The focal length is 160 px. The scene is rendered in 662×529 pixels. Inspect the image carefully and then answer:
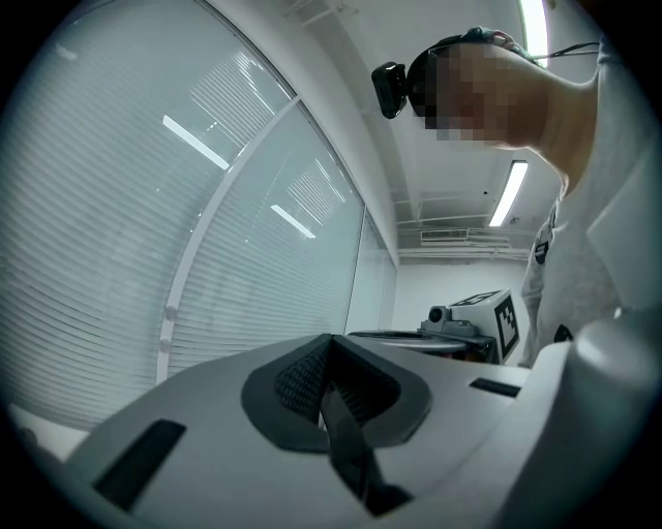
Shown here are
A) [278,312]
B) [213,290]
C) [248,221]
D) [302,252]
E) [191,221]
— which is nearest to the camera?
[191,221]

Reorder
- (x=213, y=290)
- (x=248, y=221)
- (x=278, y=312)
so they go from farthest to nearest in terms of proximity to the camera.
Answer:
(x=278, y=312)
(x=248, y=221)
(x=213, y=290)

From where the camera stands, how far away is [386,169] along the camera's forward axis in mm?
2280

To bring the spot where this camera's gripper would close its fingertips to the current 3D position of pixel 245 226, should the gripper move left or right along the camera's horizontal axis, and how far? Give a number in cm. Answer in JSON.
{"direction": "left", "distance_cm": 32.5}

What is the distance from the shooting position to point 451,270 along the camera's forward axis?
3.24m

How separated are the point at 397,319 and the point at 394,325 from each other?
0.15m

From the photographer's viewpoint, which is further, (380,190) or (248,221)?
(380,190)

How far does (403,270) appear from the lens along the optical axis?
11.719ft

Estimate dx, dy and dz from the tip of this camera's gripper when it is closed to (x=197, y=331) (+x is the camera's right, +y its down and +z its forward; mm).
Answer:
(-423, 156, 258)

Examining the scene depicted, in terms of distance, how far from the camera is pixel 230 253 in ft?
1.56

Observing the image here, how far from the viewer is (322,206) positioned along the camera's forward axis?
91.9cm

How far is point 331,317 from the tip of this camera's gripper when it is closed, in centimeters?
95.7

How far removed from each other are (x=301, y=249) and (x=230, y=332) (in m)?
0.48

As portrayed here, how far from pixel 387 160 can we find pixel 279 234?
2350 mm

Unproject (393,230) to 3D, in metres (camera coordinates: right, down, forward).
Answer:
(1.146, -0.609, 2.779)

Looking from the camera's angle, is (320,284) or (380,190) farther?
(380,190)

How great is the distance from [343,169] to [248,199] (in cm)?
88.2

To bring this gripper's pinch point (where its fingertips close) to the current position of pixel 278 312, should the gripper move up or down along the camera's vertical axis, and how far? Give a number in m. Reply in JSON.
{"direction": "down", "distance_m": 0.165}

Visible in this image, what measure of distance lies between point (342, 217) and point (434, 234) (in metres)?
2.66

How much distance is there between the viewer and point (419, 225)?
3.24 m

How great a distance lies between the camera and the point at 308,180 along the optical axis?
2.641 ft

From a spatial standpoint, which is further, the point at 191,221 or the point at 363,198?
the point at 363,198

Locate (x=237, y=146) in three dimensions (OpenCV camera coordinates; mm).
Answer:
(-345, -428, 436)

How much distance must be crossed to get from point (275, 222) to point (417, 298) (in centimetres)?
345.1

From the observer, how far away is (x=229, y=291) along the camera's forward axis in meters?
0.47

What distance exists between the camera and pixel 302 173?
0.76m

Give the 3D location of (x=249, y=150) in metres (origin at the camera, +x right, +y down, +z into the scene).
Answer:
(-0.317, -0.437, 0.482)
